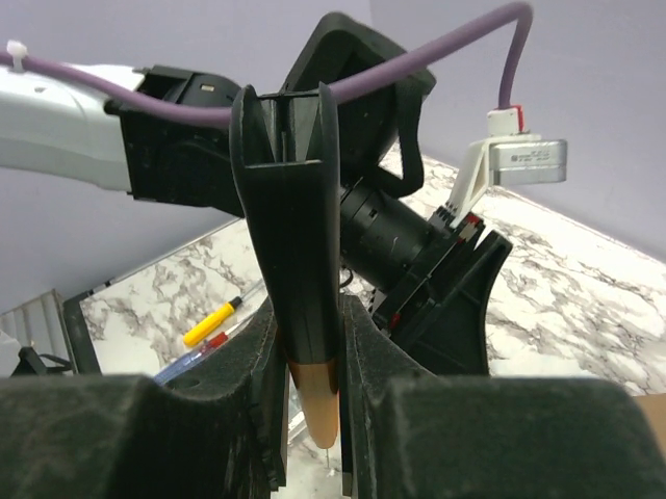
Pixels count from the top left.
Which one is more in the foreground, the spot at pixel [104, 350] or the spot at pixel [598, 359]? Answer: Going with the spot at pixel [598, 359].
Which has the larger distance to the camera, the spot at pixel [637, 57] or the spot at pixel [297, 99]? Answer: It's the spot at pixel [637, 57].
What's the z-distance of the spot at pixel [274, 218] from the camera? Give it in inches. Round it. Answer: About 3 inches from the camera.
